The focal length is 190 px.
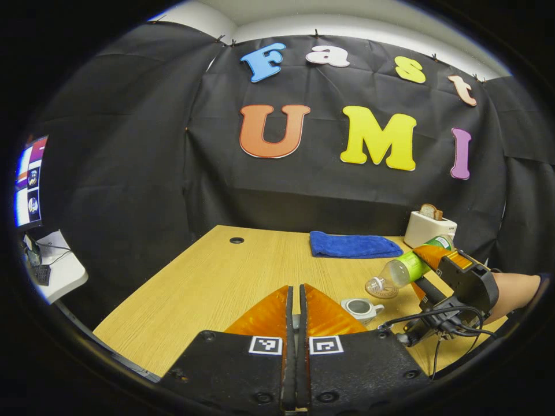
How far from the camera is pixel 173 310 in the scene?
0.25 meters

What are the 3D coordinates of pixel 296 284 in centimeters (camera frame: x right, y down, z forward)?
(4.2, 20.3, 39.1)

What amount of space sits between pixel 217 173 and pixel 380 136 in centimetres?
71.9

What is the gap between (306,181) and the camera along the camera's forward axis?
0.72 meters

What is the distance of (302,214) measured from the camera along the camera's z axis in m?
0.74

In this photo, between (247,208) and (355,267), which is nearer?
(355,267)

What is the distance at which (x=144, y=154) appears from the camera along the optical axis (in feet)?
1.82

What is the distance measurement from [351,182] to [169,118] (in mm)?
851

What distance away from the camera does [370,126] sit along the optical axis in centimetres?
61.7

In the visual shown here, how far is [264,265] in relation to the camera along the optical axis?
18.74 inches

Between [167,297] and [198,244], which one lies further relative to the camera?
[198,244]

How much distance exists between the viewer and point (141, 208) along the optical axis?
58.8 cm

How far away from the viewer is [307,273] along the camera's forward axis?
0.45 metres

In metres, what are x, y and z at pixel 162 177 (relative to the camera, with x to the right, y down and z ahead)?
(-0.493, -0.146, 0.663)

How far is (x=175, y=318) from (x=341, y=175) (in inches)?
28.67

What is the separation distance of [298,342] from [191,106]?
100.6 centimetres

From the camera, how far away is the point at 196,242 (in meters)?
0.58

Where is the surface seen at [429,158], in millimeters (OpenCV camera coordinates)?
(649, -253, 563)

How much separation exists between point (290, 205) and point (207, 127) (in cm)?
56.3

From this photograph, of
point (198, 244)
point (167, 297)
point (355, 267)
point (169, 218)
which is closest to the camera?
point (167, 297)

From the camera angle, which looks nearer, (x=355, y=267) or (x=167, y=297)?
(x=167, y=297)

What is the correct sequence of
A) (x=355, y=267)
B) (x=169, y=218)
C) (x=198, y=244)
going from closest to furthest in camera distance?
(x=355, y=267) → (x=198, y=244) → (x=169, y=218)

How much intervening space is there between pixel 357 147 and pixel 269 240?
0.54m
